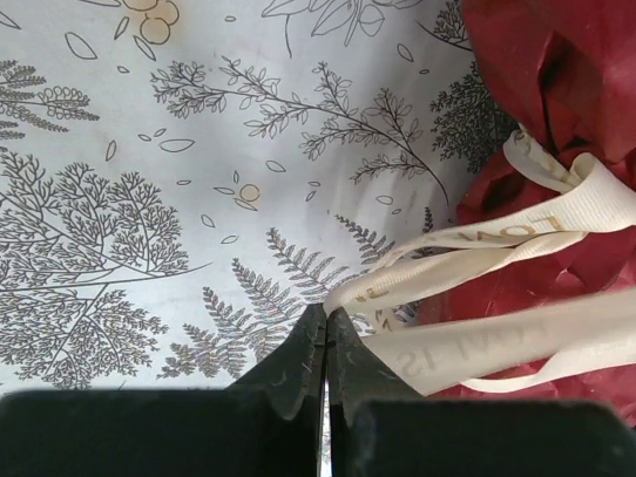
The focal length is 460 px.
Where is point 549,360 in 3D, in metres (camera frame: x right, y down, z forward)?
(0.083, 0.044, 0.159)

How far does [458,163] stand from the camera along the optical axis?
0.199 meters

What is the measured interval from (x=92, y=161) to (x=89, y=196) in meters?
0.013

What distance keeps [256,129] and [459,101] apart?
0.270ft

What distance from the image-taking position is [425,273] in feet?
0.459

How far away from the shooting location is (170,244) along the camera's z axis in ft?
0.578

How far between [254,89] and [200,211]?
0.161ft

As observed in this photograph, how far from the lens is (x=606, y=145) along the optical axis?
11.1 cm

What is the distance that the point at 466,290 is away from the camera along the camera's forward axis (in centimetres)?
16.6

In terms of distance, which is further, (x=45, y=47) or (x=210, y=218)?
(x=210, y=218)

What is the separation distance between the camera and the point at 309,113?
0.546 ft

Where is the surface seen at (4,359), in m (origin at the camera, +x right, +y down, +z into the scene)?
(-0.123, 0.047, 0.180)

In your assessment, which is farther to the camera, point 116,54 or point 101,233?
point 101,233

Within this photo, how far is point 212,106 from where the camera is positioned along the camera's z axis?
0.508 feet

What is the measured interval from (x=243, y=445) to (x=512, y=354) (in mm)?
139

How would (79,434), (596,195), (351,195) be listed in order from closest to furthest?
(79,434), (596,195), (351,195)

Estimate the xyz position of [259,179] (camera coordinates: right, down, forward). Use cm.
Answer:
(-2.2, -2.2, 17.4)

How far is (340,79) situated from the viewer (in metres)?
0.163

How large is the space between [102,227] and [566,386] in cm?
19.3

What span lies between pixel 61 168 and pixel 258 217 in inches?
2.73

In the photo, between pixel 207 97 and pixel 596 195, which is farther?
pixel 207 97

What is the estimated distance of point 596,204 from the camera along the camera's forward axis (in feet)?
0.383

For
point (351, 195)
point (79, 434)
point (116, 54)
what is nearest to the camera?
point (79, 434)
